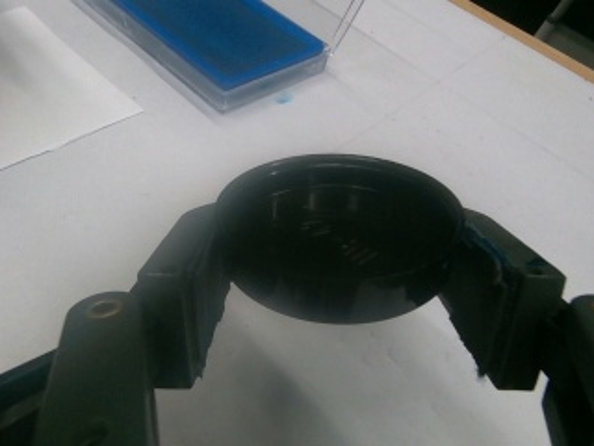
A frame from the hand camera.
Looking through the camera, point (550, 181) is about 242 mm away.
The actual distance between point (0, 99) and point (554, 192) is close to 293 mm.
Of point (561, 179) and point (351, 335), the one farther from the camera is point (561, 179).
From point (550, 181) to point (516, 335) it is 210 mm.
